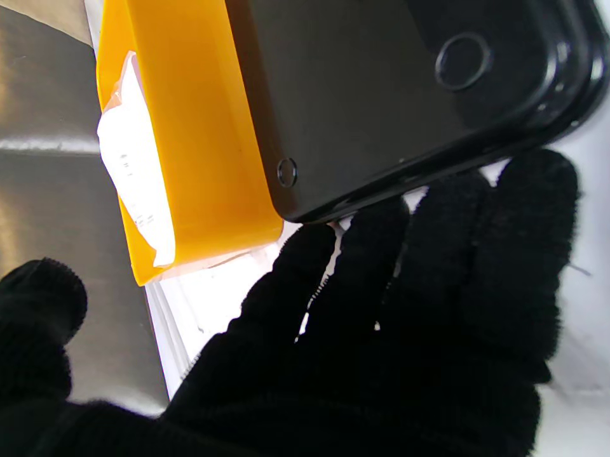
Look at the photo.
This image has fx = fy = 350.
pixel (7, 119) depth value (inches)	18
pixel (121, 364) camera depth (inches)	17
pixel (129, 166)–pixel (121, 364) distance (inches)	14
